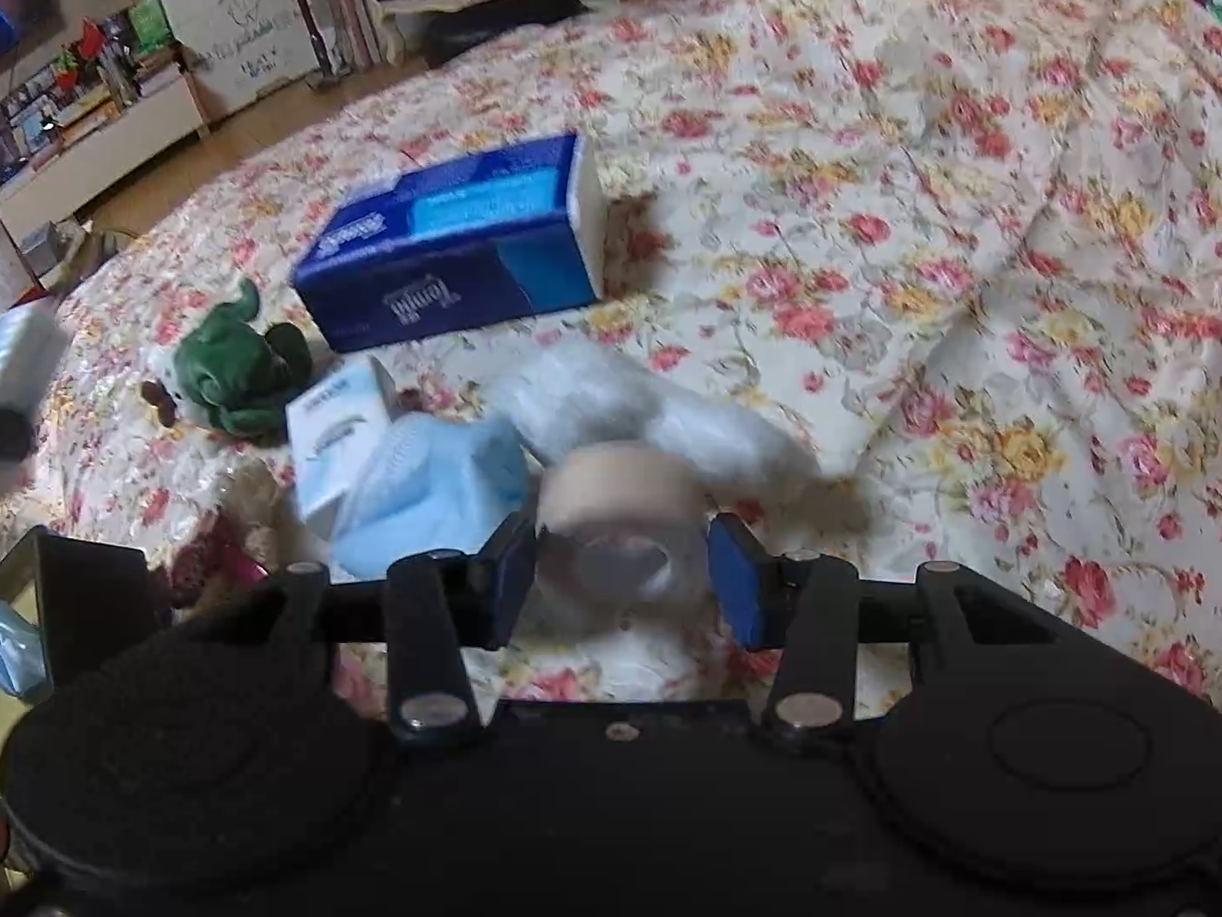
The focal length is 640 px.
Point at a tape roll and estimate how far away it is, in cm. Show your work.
Position in the image: (620, 508)
Edge pixels: (550, 534), (703, 529)
Apparent size = sqrt((703 - 550)**2 + (534 - 529)**2) = 153 px
Physical size ~ 3.1 cm
Distance = focal length * physical size / apparent size = 640 * 3.1 / 153 = 13.0 cm
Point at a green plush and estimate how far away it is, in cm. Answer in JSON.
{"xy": [233, 380], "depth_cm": 26.3}
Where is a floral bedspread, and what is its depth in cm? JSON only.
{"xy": [953, 209], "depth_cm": 31.8}
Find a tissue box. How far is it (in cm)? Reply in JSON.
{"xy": [491, 237], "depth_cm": 27.7}
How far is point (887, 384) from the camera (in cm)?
23.2
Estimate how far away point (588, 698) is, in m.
0.18
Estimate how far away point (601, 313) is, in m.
0.30
